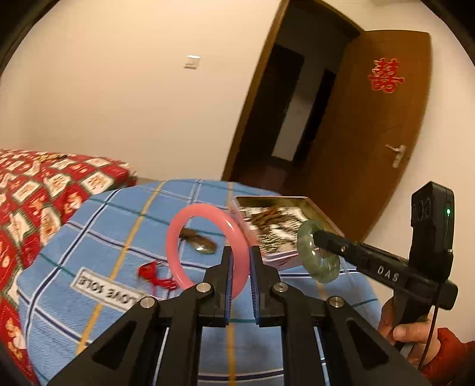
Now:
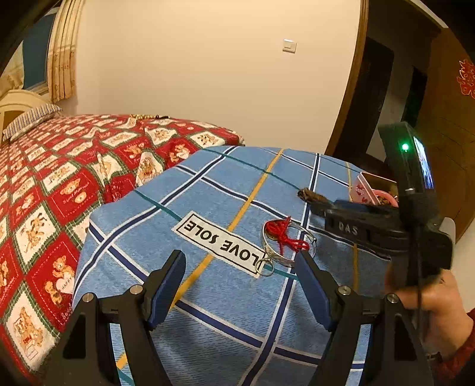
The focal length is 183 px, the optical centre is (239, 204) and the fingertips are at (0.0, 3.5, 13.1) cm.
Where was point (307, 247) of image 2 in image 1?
[175, 284]
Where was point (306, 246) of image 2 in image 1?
[174, 284]
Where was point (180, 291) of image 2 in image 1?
[85, 335]
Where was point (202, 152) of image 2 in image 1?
[88, 203]
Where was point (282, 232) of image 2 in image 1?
[152, 275]
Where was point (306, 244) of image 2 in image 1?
[174, 282]
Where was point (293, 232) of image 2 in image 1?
[164, 272]
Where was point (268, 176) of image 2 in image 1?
[143, 218]
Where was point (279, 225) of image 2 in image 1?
[149, 268]
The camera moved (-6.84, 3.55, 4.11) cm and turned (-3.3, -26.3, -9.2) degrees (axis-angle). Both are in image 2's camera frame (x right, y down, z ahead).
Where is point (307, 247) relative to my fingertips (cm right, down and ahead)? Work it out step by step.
Same point in image 1: (175, 284)
Lens distortion: too large to triangulate
Depth: about 18.8 cm
Right of the camera: about 7.5 cm
Down from the camera: about 4.7 cm
Offset = (right, down, depth) - fingertips = (7.5, 4.7, 18.8) - (0.0, 3.5, 13.1) = (7.5, 1.2, 5.7) cm
Between the fingers? no
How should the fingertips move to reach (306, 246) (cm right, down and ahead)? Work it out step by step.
Same point in image 1: (174, 284)
Lens distortion: too large to triangulate
Depth: about 18.8 cm
Right of the camera: about 7.4 cm
Down from the camera: about 4.6 cm
Offset = (right, down, depth) - fingertips = (7.4, 4.6, 18.8) - (0.0, 3.5, 13.1) = (7.4, 1.1, 5.7) cm
Between the fingers? no
